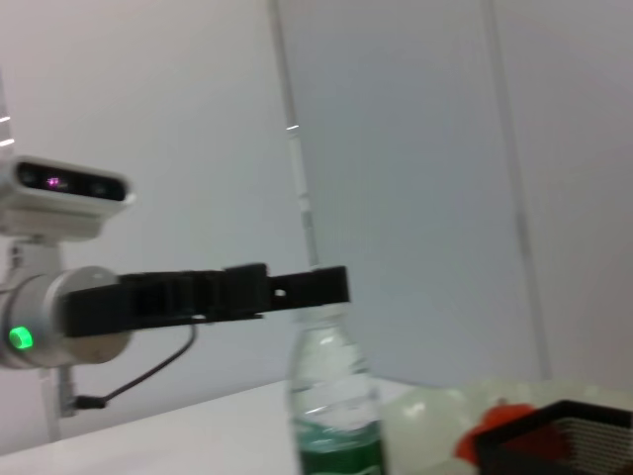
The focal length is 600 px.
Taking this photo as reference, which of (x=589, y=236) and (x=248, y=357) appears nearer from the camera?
(x=589, y=236)

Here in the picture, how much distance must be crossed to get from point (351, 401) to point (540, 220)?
33.3 cm

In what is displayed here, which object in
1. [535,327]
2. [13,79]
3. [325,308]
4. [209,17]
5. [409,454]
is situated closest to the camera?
[325,308]

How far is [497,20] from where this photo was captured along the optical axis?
61.8 cm

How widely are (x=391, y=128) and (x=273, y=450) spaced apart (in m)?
0.415

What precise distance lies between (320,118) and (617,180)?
18.35 inches

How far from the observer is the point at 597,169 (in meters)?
0.550

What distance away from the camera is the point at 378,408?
387 mm

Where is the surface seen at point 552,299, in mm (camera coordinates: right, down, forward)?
(231, 61, 609)

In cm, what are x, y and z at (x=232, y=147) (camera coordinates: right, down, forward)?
(-13.7, -13.7, 90.4)

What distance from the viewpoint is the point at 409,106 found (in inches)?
29.08

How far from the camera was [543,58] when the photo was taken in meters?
0.581

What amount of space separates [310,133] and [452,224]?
31.4cm

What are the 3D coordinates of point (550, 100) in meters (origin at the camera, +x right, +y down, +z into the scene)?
(0.218, -0.133, 0.580)

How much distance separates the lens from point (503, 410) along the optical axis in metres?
0.434

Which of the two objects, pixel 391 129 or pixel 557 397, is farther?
pixel 391 129

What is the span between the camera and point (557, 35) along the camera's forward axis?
56.6 cm

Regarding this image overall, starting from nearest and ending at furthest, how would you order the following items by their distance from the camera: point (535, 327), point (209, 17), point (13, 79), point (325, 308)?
1. point (325, 308)
2. point (535, 327)
3. point (13, 79)
4. point (209, 17)

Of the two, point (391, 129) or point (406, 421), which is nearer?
point (406, 421)

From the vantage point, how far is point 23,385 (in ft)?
2.484

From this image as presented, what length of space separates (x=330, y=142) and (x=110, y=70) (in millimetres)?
319

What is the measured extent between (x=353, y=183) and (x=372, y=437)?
0.523 m

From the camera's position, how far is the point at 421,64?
2.339 feet
